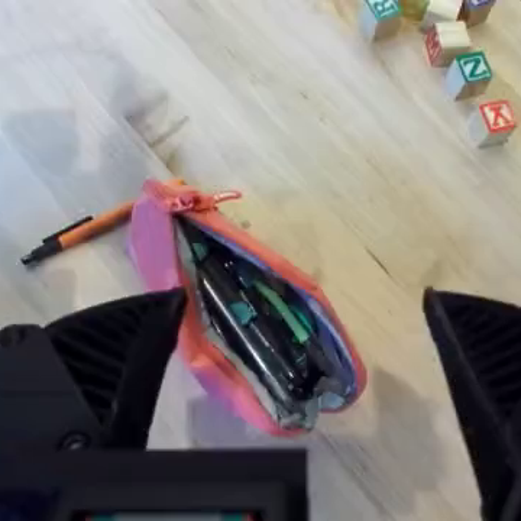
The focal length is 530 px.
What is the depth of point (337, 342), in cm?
36.5
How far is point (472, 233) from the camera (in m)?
0.480
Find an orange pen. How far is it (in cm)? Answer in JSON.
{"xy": [89, 226], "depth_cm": 44.2}
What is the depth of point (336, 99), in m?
0.507
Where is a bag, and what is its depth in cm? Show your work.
Pixel: (291, 378)
Edge pixels: (150, 180), (316, 416)
Apparent size = √((316 - 150)² + (416 - 180)²) = 289 px
Physical size ≈ 21.1 cm
Depth = focal length × physical size / apparent size = 530 × 21.1 / 289 = 38.7 cm
